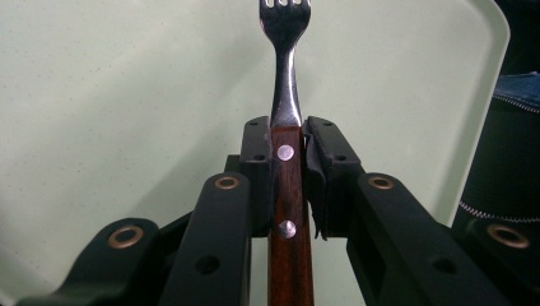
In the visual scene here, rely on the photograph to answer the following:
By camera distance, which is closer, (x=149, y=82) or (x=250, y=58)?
(x=149, y=82)

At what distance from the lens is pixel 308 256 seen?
8.7cm

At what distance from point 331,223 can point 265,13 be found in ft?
0.266

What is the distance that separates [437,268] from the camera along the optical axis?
0.053 m

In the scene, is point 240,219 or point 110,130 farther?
point 110,130

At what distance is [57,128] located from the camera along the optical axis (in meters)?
0.120

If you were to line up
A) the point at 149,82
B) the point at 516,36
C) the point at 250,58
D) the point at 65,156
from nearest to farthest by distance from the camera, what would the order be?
the point at 65,156
the point at 149,82
the point at 250,58
the point at 516,36

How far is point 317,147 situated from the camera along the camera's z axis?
95 mm

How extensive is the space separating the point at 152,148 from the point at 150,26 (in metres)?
0.071

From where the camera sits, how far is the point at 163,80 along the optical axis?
142 mm

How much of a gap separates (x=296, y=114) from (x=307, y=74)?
0.269 ft

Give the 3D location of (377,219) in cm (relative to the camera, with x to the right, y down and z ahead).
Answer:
(2.4, 1.5, 6.3)

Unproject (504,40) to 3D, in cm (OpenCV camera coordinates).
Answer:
(21.3, -10.3, 24.9)

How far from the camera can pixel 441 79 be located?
21.5cm

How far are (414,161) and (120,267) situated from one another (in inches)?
6.98

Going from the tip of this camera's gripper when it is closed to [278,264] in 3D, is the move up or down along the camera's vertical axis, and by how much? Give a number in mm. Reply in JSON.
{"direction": "down", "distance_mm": 39}

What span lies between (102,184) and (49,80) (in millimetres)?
55

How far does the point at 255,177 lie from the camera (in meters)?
0.081

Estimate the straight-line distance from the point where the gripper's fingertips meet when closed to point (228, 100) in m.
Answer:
0.057

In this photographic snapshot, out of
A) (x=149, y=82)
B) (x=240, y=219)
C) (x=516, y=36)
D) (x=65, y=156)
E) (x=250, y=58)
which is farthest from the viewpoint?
(x=516, y=36)

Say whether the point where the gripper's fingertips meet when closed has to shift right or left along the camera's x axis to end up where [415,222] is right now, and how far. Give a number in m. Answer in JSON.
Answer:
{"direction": "right", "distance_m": 0.028}

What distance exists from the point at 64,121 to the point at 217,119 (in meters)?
0.068

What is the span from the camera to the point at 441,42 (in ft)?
0.756

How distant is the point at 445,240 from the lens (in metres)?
0.057

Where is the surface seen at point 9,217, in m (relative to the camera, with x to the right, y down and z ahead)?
(-0.099, 0.024, 0.105)

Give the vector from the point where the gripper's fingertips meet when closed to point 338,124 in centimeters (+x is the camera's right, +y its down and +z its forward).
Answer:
(3.7, -1.3, 6.2)

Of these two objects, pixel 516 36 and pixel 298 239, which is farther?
pixel 516 36
